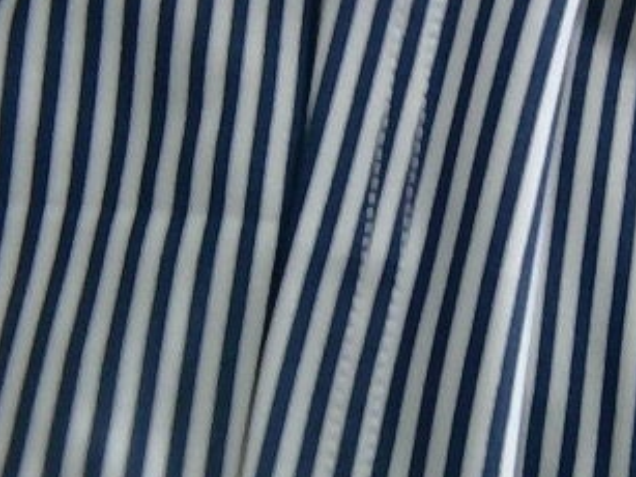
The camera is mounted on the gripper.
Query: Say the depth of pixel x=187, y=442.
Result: 15.9cm, roughly.
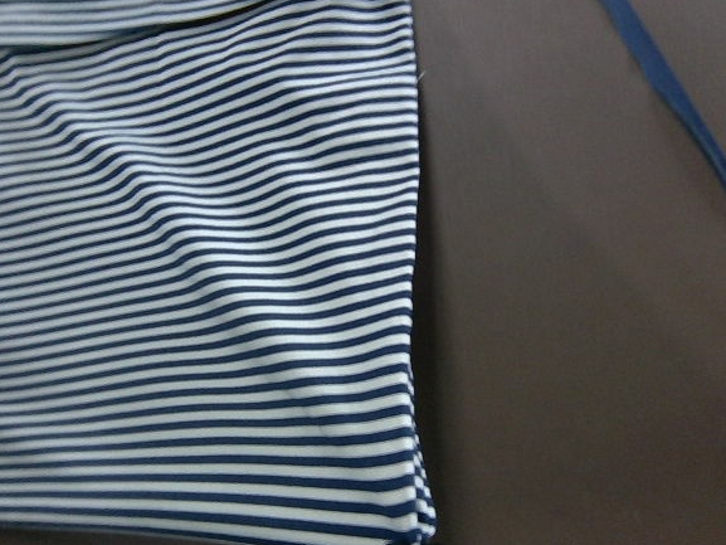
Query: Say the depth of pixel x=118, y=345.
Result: 27.4cm, roughly.
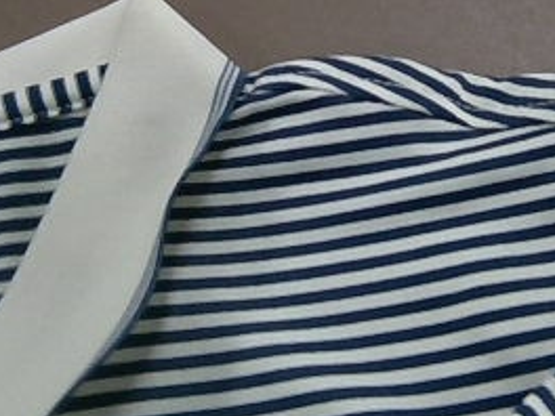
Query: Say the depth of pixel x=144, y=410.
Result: 23.0cm, roughly.
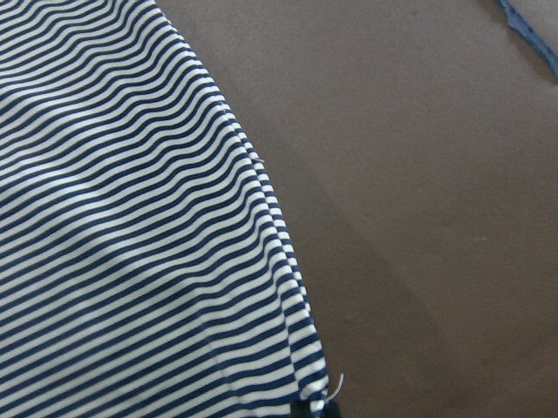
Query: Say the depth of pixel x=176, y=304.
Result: 18.0cm, roughly.
